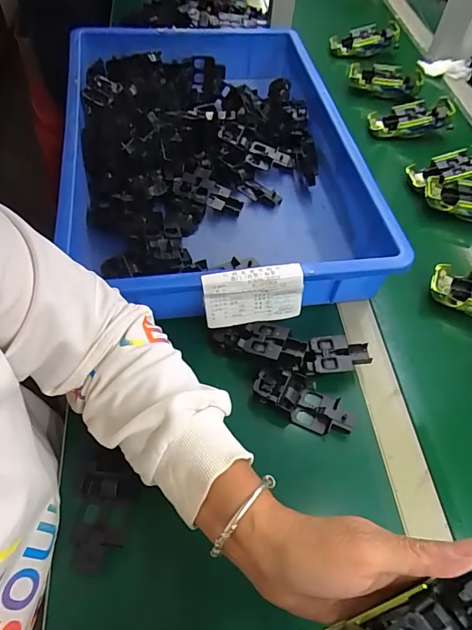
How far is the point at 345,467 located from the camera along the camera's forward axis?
0.39m

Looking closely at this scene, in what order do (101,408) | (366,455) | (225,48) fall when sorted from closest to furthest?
(101,408) < (366,455) < (225,48)

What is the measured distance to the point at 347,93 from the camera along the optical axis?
2.794 ft

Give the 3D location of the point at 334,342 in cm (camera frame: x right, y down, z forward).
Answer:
(10.3, 3.1, 43.4)

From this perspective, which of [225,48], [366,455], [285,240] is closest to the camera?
[366,455]

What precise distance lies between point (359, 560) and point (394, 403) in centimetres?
24.1

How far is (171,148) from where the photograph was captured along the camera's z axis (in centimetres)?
58.8

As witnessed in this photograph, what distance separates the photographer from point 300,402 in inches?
16.26

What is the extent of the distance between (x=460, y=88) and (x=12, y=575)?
105.8 centimetres

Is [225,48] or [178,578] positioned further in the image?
[225,48]

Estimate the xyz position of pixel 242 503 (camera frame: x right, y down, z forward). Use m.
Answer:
(0.004, 0.121, 0.253)

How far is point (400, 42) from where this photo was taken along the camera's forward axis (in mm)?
902

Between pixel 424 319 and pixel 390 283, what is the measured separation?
0.201 ft

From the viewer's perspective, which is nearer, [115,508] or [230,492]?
[230,492]

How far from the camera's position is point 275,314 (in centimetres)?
44.6

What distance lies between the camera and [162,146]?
55.1cm

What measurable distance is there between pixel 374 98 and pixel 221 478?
81.2 centimetres

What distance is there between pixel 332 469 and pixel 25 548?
0.27 metres

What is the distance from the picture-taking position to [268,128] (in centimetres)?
64.6

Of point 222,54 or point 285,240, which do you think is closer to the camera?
point 285,240

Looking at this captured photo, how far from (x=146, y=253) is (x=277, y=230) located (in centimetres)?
18.4

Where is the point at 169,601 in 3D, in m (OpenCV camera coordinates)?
(-0.055, 0.238, 0.320)

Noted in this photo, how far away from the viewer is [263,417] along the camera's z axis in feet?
1.34
